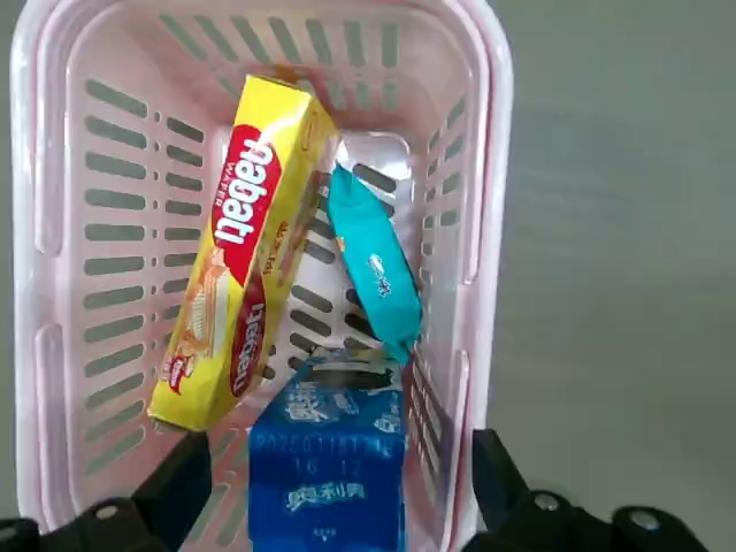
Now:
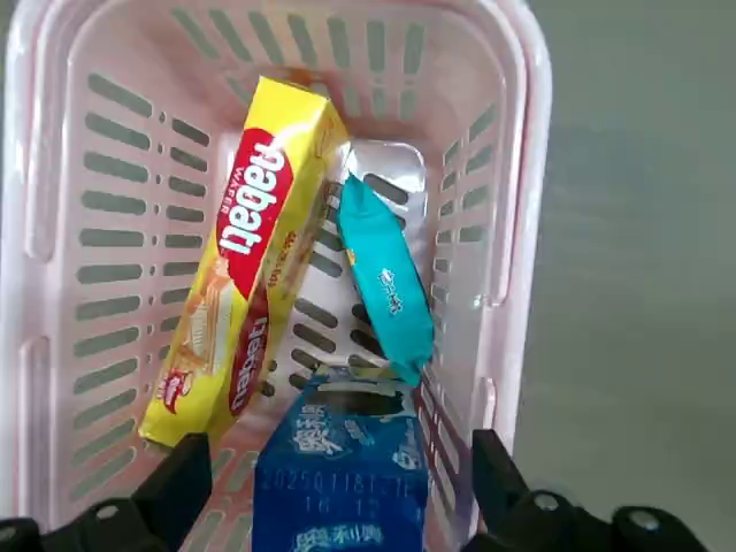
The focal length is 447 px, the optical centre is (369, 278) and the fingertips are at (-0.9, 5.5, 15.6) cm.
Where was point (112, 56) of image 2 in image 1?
[108, 62]
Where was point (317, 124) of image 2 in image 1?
[302, 119]
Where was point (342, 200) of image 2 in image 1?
[331, 190]
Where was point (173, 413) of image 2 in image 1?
[177, 394]
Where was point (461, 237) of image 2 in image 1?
[441, 222]
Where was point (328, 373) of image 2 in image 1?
[323, 354]
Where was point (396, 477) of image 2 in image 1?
[376, 440]
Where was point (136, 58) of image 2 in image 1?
[130, 62]
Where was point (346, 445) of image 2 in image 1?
[333, 414]
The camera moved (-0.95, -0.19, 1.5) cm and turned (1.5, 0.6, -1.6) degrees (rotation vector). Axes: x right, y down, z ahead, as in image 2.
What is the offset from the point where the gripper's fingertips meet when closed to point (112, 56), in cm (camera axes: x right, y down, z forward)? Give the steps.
Same point in image 1: (108, 62)
Lens distortion: small
Without the rotation = (108, 62) rotated by (-1.5, -0.6, 1.6) degrees = (111, 68)
Parallax in y = 68 - 56 = 12 px
Pixels from centre = 68 - 278 = -210 px
Depth = (focal length × move down - pixels from centre × move ahead) / parallax = (447 × (-0.19) - (-210) × 1.5) / 12 = (-84.93 - (-315)) / 12 = 230.07 / 12 = 19.2 cm
Right of the camera ≈ -11.2 cm
Down from the camera ≈ -9.6 cm
From the fingertips = (right, down, depth) - fingertips = (-11.2, -9.6, 19.2) - (-0.9, 5.5, 15.6) = (-10.3, -15.1, 3.6) cm
Between the fingers? no
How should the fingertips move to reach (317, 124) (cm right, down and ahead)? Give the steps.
Same point in image 1: (302, 119)
Lens distortion: small
Without the rotation = (302, 119) rotated by (-1.5, -0.6, 1.6) degrees = (302, 130)
Parallax in x = 302 - 317 = -15 px
Pixels from centre = 302 - 369 = -67 px
Depth = (focal length × move right - pixels from centre × move ahead) / parallax = (447 × (-0.95) - (-67) × 1.5) / (-15) = (-424.65 - (-100.5)) / (-15) = -324.15 / (-15) = 21.6 cm
Right of the camera = (x - centre x) × depth / focal length = (317 - 369) × 21.6 / 447 = -2.5 cm
Down from the camera = (y - centre y) × depth / focal length = (124 - 278) × 21.6 / 447 = -7.4 cm
From the fingertips = (right, down, depth) - fingertips = (-2.5, -7.4, 21.6) - (-0.9, 5.5, 15.6) = (-1.6, -12.9, 6.0) cm
Between the fingers? no
